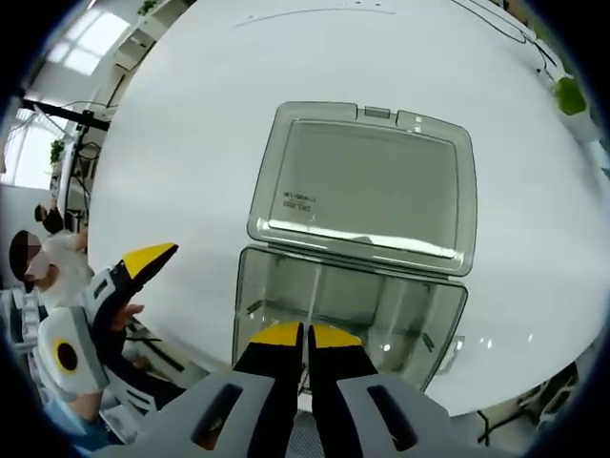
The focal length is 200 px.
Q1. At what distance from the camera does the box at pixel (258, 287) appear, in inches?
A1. 6.5 in.

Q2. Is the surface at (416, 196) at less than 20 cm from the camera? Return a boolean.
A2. True

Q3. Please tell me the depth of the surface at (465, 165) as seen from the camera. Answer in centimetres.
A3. 11.2 cm.

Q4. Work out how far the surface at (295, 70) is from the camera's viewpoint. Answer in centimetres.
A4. 17.5 cm.

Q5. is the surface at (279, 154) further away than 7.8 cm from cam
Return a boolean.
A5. True

